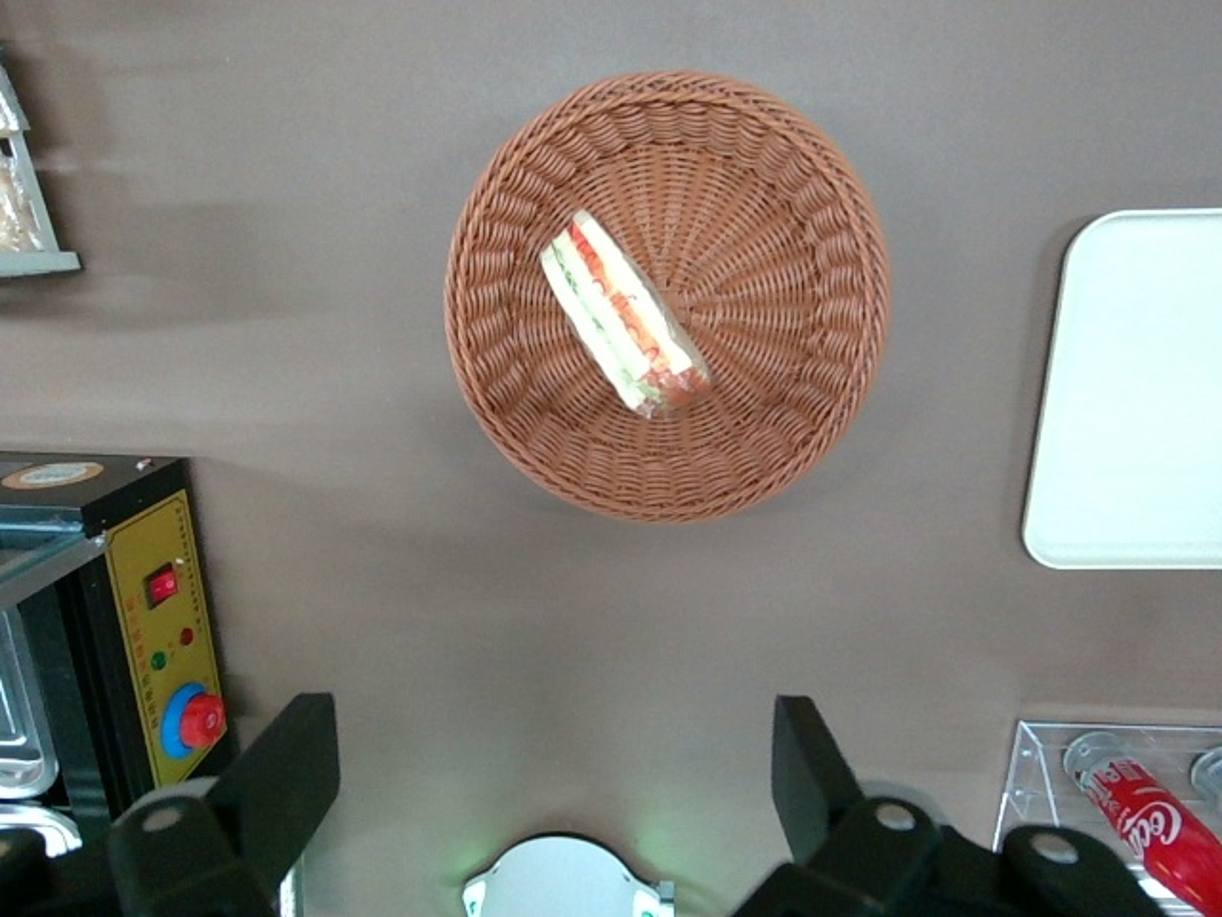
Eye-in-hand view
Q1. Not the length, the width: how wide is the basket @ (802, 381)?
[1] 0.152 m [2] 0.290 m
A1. [2]

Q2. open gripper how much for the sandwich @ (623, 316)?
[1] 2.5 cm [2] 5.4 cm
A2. [2]

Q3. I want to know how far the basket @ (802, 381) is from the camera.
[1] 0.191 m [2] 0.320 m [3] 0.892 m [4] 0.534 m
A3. [4]

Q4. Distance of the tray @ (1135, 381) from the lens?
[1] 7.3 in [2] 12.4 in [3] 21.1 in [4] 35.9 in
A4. [3]

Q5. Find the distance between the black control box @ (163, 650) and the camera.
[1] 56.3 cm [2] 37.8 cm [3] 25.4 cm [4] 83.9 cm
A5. [1]

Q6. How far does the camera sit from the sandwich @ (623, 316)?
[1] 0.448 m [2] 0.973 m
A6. [1]

